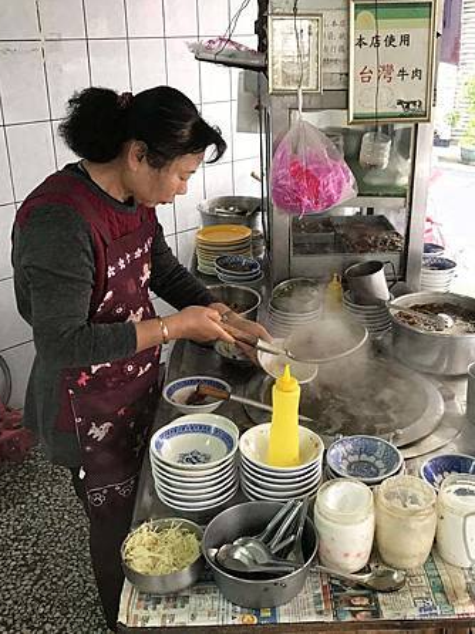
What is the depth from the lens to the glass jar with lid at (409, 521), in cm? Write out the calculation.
Opposite edges: (406, 474), (406, 570)
Real span parallel to the image plane ≈ 21.9 cm
Span in the image = 570 − 474 = 96 px
Focal length ≈ 680 px
Depth = focal length × real span ÷ span in the image = 680 × 21.9 ÷ 96 = 155.1 cm
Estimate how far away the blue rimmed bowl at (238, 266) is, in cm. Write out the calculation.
Opposite edges: (215, 265), (261, 265)
Real span parallel to the image plane ≈ 21.2 cm
Span in the image = 261 − 215 = 46 px
Depth = focal length × real span ÷ span in the image = 680 × 21.2 ÷ 46 = 313.4 cm
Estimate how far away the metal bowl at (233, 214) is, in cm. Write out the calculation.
Opposite edges: (198, 209), (260, 212)
Real span parallel to the image plane ≈ 34.9 cm
Span in the image = √((260 − 198)² + (212 − 209)²) = 62 px
Depth = focal length × real span ÷ span in the image = 680 × 34.9 ÷ 62 = 382.8 cm
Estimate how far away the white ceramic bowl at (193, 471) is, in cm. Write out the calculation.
Opposite edges: (151, 472), (236, 472)
Real span parallel to the image plane ≈ 21.2 cm
Span in the image = 236 − 151 = 85 px
Depth = focal length × real span ÷ span in the image = 680 × 21.2 ÷ 85 = 169.6 cm
